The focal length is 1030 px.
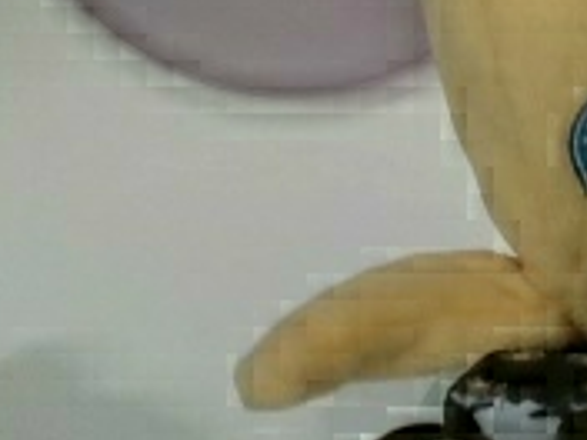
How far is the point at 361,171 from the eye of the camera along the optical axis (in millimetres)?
402

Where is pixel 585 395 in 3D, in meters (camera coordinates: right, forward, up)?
(0.034, 0.119, -0.021)

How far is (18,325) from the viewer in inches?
16.78

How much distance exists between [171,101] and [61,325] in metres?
0.096

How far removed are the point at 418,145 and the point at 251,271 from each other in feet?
0.266

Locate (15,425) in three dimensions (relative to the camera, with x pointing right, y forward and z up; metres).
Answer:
(-0.104, 0.424, -0.078)

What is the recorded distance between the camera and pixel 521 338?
5.93 inches

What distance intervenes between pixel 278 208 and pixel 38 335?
104mm

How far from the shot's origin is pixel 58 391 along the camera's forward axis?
0.421 m

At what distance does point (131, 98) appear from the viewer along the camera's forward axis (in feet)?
1.388

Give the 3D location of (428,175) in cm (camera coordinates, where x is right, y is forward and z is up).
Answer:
(5.2, 39.8, 1.7)

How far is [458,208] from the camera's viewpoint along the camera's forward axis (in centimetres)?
39.6

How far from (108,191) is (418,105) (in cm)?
12.6

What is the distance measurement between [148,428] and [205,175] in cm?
9.8

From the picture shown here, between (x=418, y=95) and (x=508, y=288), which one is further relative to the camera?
(x=418, y=95)

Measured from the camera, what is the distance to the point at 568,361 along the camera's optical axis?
13.4cm

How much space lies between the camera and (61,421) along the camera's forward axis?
420mm

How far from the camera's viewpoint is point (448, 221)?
39.6cm

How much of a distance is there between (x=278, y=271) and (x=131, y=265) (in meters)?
0.057
